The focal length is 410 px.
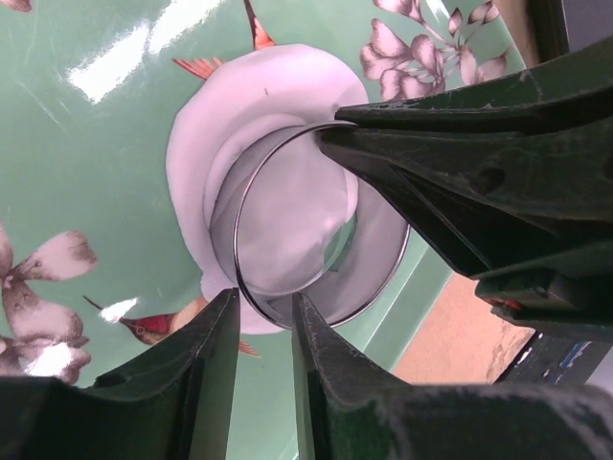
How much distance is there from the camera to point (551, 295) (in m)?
0.115

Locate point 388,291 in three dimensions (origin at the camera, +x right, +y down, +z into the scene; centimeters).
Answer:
(4.7, 3.6, 24.1)

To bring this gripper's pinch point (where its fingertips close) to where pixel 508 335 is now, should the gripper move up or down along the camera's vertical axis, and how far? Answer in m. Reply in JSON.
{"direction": "down", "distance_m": 0.058}

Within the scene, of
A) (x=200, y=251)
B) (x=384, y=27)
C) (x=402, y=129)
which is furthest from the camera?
(x=384, y=27)

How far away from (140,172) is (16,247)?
0.159ft

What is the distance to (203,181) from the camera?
6.39 inches

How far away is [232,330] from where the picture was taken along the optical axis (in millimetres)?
121

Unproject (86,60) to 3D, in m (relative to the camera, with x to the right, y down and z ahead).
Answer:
(-0.074, -0.056, 0.133)

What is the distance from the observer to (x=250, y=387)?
0.662 feet

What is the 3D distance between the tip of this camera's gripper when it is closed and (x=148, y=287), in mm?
51

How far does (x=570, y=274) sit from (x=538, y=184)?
0.039 m

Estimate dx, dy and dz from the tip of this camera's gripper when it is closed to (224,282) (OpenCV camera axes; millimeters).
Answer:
(-21, -3, 32)

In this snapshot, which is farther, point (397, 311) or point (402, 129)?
point (397, 311)

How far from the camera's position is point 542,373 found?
14.35 inches

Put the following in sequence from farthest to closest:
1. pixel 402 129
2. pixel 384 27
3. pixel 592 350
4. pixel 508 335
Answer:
pixel 592 350 > pixel 508 335 > pixel 384 27 > pixel 402 129

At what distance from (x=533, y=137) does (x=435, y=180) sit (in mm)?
31

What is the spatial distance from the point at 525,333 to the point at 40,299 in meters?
0.345

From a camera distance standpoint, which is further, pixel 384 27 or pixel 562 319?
pixel 384 27

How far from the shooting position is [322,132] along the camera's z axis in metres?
0.169

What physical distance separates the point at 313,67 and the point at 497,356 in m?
0.273

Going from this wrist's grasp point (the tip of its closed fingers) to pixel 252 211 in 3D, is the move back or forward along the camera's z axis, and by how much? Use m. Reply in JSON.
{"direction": "forward", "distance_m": 0.025}

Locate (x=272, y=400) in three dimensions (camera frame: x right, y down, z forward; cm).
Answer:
(-1.8, 8.8, 21.2)

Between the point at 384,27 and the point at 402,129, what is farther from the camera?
the point at 384,27

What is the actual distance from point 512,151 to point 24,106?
14.4 centimetres

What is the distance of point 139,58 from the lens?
142 mm

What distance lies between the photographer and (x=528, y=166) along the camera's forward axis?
0.094 m

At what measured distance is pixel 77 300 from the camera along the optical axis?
149 millimetres
